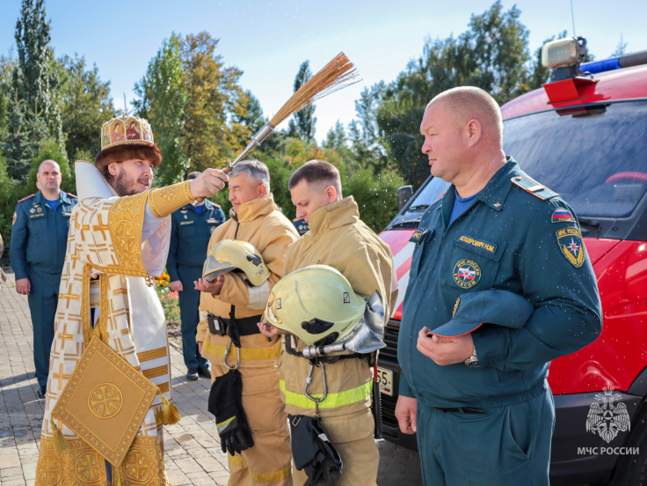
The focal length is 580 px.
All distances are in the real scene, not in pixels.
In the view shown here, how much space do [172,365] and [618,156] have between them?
6.24m

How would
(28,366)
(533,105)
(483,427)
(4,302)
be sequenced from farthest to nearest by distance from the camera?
(4,302) → (28,366) → (533,105) → (483,427)

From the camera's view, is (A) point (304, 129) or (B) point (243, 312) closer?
(B) point (243, 312)

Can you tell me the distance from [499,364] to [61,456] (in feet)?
7.77

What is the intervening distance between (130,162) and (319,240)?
1195mm

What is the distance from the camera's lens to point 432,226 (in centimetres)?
263

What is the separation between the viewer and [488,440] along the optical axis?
222 centimetres

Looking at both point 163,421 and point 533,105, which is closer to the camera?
point 163,421

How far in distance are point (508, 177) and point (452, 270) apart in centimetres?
44

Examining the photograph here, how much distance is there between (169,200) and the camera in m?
2.94

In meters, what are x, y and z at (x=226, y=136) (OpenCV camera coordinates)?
(-6.26, -6.88, 37.40)

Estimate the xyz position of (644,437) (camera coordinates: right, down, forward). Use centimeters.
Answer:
(179, 108, 328)

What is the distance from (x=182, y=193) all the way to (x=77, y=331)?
1.01 meters

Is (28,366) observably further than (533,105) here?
Yes

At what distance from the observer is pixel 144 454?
3.07 meters

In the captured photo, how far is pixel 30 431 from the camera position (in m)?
5.59

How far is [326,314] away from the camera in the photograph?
282cm

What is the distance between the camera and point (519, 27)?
45.7m

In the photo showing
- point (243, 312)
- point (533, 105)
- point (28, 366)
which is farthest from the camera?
point (28, 366)

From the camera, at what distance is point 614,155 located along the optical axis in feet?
12.2

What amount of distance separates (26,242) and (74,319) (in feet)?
14.0

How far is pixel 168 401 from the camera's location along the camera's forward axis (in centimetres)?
325

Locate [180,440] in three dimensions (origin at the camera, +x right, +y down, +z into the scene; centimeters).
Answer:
(-131, 181, 533)
